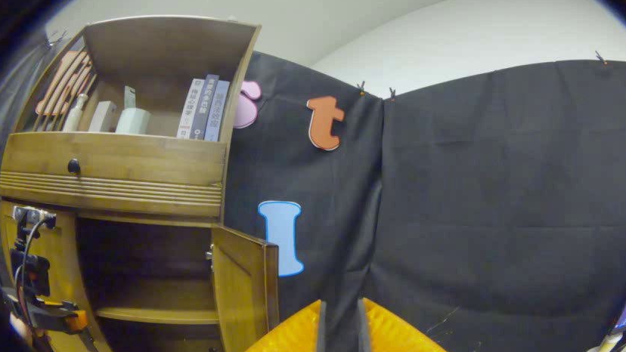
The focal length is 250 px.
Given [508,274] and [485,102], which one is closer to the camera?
[508,274]

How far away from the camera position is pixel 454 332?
552 millimetres

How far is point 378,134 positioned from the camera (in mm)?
1238

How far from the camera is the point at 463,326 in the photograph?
541 millimetres

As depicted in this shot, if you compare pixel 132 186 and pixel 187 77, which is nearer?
pixel 132 186

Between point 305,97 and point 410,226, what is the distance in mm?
797

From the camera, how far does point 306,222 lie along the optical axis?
0.94 metres

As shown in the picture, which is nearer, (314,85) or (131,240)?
(131,240)

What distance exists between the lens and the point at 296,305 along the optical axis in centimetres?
80.6

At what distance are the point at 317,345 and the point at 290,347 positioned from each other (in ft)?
0.04

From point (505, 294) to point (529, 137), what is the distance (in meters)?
0.61

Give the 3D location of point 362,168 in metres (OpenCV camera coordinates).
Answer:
(0.229, -0.040, 1.113)

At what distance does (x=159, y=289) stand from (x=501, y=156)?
116.4 centimetres

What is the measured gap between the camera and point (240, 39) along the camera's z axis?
0.56 m

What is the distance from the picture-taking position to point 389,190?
103.7 cm

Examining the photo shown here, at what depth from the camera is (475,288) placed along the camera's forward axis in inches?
22.74

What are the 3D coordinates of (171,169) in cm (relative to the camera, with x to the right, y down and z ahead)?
(-22.8, -1.8, 34.7)

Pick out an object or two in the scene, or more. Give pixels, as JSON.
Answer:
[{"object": "shoe cabinet", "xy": [116, 172]}]
